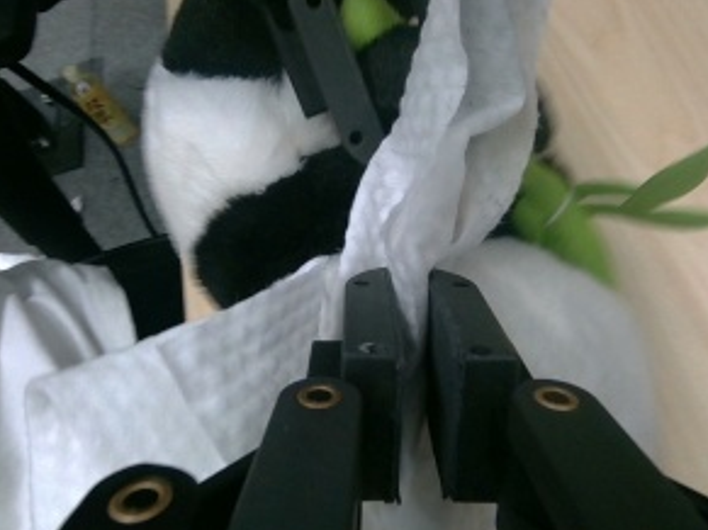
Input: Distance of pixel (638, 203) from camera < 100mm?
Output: no
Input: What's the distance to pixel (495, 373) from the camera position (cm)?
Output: around 7.2cm
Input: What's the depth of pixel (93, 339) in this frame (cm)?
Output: around 37.1cm
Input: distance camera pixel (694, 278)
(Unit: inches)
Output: around 8.7in
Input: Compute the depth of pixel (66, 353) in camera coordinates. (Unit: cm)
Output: around 34.8cm
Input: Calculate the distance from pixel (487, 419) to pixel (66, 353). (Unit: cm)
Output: around 34.8cm
